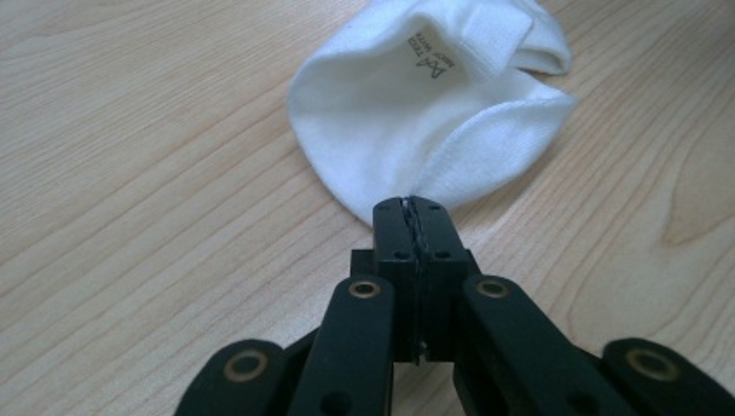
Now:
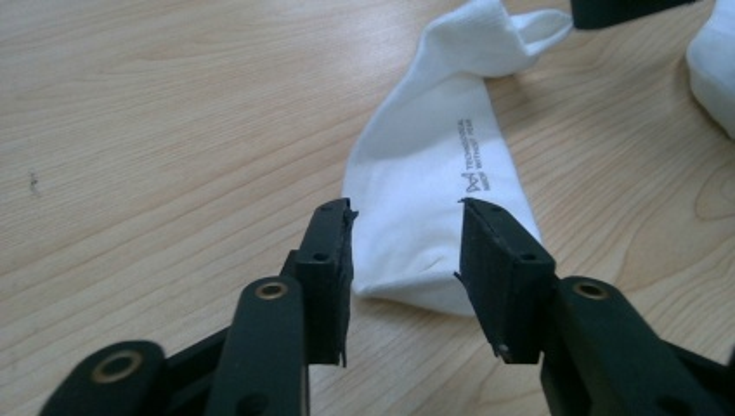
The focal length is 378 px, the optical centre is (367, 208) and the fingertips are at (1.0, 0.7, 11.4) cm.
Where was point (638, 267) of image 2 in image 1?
[692, 209]
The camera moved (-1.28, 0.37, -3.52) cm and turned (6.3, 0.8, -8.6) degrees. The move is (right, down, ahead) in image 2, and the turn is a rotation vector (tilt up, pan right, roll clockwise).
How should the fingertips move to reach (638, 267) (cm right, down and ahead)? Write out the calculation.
Match in image 1: (692, 209)
Lens distortion: small
With the camera's turn undone = (692, 209) rotated by (-6.3, -0.8, 8.6) degrees = (680, 299)
Parallax in x = 680 - 638 = 42 px
Pixels from centre = 680 - 367 = 313 px
Depth = (focal length * move right - pixels from centre * move ahead) / parallax = (378 * (-1.28) - 313 * (-3.52)) / 42 = (-483.84 - (-1101.76)) / 42 = 617.92 / 42 = 14.7 cm
Right of the camera ~ 10.7 cm
Down from the camera ~ 2.3 cm
From the fingertips = (right, down, depth) - fingertips = (10.7, 2.3, 14.7) - (1.0, 0.7, 11.4) = (9.7, 1.6, 3.3) cm
Is that point where the fingertips would close? no
